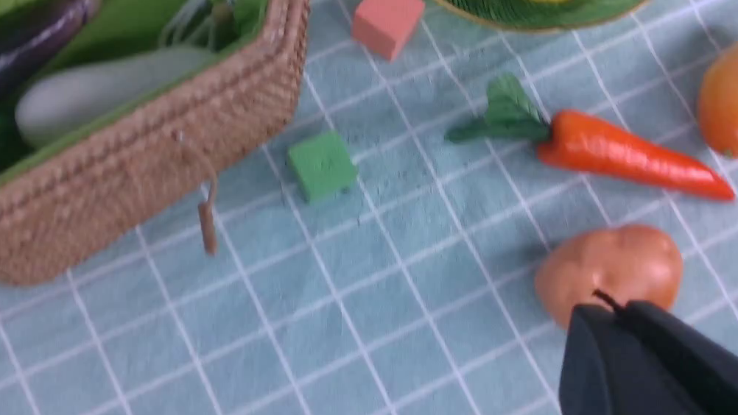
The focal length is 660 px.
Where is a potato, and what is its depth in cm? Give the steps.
Location: (607, 272)
Endpoints: (534, 288), (682, 260)
Apparent span = sqrt((682 - 534)^2 + (288 - 260)^2) = 151 px
Actual span ≈ 8.9 cm
Depth = focal length * actual span / apparent span = 660 * 8.9 / 151 = 38.9 cm
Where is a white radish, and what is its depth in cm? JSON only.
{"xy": [100, 91], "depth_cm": 37.3}
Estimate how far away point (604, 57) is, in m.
0.50
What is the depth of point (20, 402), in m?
0.39
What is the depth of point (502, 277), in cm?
44.5
